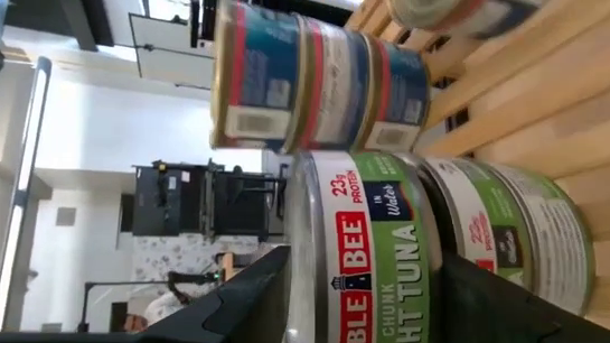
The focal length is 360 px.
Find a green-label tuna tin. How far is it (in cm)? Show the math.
Location: (363, 321)
Edge pixels: (291, 272), (438, 275)
Apparent size = sqrt((438 - 291)^2 + (275 - 272)^2) = 147 px
True size: about 3.7 cm
Depth = focal length * true size / apparent size = 360 * 3.7 / 147 = 9.1 cm
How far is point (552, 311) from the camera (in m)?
0.064
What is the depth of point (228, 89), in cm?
18.2
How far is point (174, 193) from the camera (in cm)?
260.9
